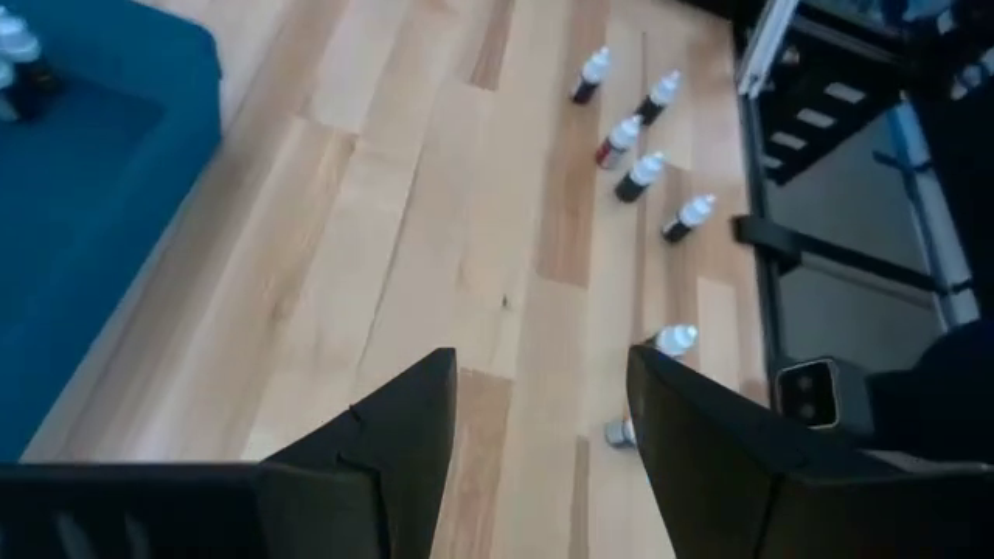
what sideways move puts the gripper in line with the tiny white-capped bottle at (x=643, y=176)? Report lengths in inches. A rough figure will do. Right: 4 in.
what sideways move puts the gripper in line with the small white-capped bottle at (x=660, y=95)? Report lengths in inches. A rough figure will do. Right: 5 in.
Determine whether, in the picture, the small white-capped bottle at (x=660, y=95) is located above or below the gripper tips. Above.
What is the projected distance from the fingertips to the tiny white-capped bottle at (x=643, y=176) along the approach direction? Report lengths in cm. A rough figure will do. 27 cm.
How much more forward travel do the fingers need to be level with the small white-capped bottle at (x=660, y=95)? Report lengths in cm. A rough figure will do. 34 cm.
